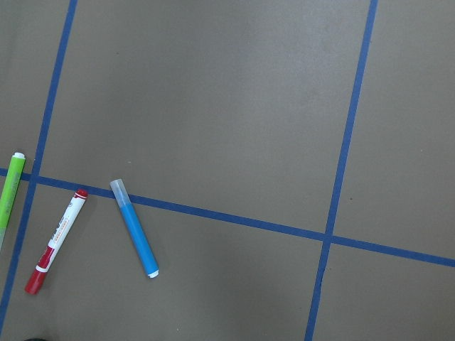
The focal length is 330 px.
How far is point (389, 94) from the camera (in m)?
0.444
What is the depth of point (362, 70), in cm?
44.5
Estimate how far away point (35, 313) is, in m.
0.424
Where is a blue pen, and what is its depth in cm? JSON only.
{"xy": [139, 239], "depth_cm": 41.8}
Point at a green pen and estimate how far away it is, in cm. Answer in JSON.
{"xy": [18, 160], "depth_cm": 42.4}
